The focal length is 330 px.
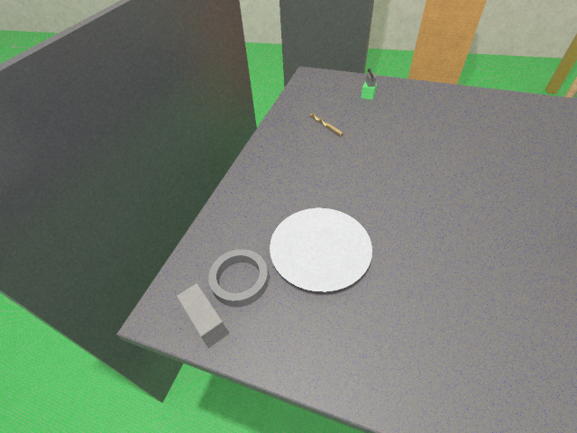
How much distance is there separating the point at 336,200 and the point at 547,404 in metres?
0.47

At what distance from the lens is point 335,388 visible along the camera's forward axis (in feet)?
1.58

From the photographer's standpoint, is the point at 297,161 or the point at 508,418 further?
the point at 297,161

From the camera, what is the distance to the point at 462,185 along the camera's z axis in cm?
73.3

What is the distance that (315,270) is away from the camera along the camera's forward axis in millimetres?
605

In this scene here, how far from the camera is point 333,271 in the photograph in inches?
23.72

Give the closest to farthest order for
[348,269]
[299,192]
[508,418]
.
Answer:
1. [508,418]
2. [348,269]
3. [299,192]

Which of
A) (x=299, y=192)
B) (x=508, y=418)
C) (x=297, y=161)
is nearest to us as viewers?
(x=508, y=418)

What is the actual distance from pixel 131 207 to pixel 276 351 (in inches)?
20.08

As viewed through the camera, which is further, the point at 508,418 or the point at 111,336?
the point at 111,336

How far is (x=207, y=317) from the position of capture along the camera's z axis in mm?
507

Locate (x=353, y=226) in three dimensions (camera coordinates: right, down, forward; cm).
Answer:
(12.8, 2.0, 65.5)

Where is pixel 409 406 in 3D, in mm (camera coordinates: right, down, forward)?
(168, 262, 462)

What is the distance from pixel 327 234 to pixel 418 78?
163.3cm

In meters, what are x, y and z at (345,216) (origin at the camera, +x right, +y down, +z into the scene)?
(0.115, -0.001, 0.672)

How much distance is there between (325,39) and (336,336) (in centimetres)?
162.2

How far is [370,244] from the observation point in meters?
0.62

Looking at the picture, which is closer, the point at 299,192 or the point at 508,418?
the point at 508,418

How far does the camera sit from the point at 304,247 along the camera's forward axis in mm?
639

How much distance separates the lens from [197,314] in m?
0.51

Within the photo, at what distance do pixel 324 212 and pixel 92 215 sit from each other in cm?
48.1

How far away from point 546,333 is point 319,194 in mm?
458

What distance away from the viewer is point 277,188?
2.467 ft
